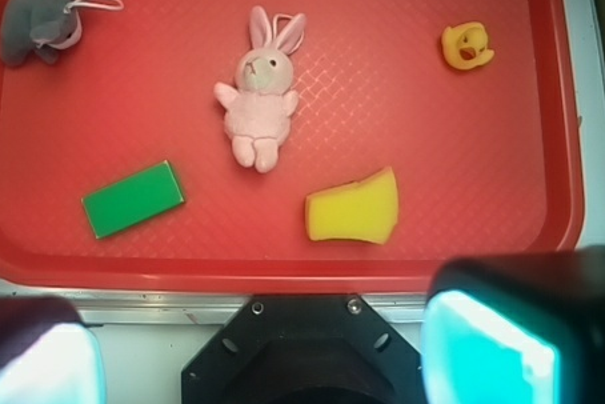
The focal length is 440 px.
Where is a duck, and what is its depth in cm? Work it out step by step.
Position in the image: (468, 44)
Edges: (442, 54), (488, 38)
Span in pixels = sqrt((488 - 442)**2 + (54 - 38)**2) = 49 px
Real span ~ 3.0 cm
Depth = focal length * real span / span in pixels = 440 * 3.0 / 49 = 26.9 cm
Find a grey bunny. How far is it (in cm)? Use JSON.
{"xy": [43, 16], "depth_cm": 26.7}
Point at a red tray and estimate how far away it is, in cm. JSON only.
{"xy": [263, 267], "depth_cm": 27.2}
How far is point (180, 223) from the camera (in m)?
0.281
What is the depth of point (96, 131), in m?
0.287
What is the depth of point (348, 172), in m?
0.289
